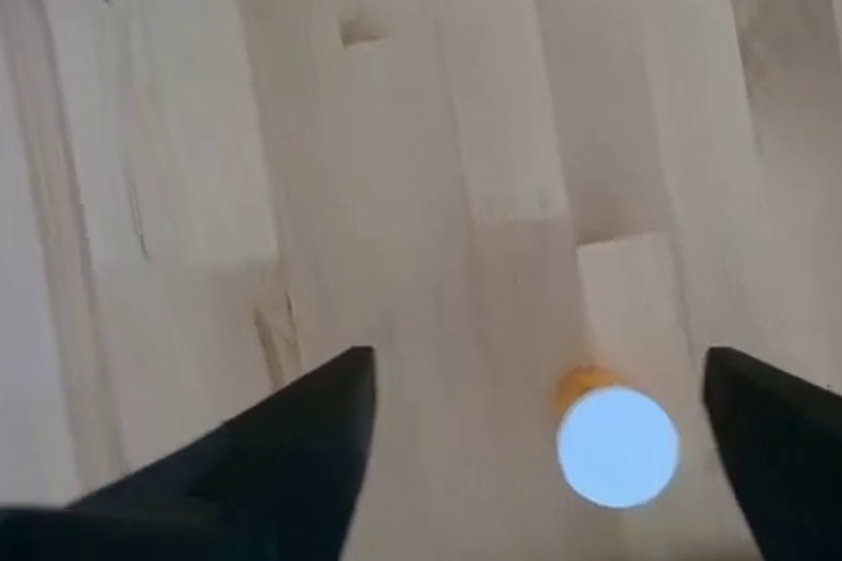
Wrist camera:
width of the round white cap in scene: 4.5 cm
